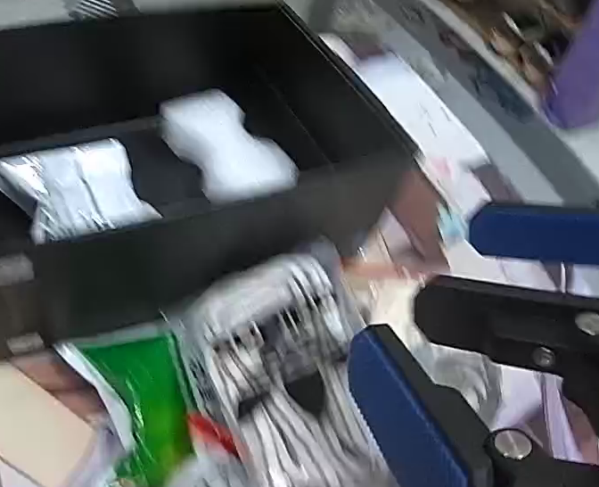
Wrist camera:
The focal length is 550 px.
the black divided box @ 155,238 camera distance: 0.164m
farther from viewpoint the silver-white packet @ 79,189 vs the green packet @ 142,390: the silver-white packet
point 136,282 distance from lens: 0.178m
